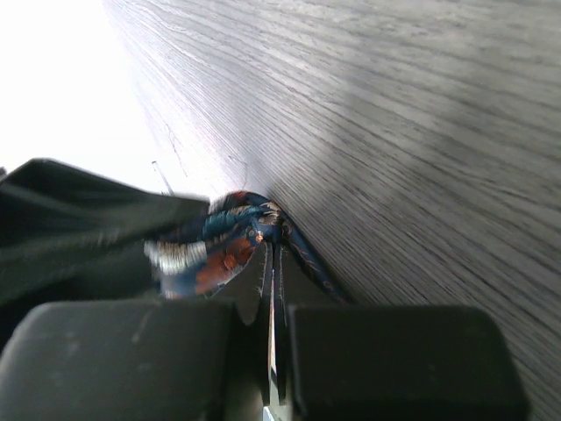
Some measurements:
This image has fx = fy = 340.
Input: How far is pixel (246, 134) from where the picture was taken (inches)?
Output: About 6.2 in
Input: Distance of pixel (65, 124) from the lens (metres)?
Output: About 0.555 m
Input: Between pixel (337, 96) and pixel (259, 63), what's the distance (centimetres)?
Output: About 4.5 cm
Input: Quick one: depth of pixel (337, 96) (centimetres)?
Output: About 8.9 cm
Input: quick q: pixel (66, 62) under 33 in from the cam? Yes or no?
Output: Yes
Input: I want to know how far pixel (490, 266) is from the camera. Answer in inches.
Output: About 2.6 in
